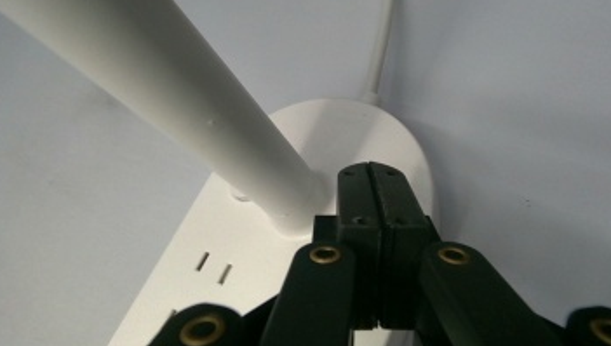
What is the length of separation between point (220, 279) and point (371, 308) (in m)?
0.083

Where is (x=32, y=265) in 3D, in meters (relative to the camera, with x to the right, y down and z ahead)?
(-0.161, 0.054, 0.234)

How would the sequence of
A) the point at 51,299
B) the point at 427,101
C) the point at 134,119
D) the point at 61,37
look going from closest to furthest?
the point at 61,37 → the point at 427,101 → the point at 51,299 → the point at 134,119

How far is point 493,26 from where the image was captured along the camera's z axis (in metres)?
0.177

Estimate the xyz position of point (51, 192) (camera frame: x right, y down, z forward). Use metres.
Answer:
(-0.166, 0.012, 0.257)

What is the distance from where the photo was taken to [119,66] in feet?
0.226

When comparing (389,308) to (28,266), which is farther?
(28,266)

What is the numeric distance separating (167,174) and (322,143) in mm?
110

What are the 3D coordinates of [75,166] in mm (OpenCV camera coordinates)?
(-152, -5, 259)

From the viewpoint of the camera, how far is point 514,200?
0.465 ft

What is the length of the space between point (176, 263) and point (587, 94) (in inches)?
7.11

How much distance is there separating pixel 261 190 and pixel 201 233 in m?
0.057

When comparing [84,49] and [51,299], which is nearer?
[84,49]

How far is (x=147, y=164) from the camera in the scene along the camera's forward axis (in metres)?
0.232

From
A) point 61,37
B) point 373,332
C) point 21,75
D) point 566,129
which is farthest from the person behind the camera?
point 21,75

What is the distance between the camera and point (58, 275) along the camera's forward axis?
0.727 ft

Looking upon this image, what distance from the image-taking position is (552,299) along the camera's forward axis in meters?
0.124

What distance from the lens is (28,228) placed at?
250 millimetres

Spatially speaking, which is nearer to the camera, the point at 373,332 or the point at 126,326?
the point at 373,332

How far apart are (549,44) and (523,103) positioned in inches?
1.30

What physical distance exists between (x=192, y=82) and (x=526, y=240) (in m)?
0.126

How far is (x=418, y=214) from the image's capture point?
0.077 metres

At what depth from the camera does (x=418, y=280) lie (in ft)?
0.234
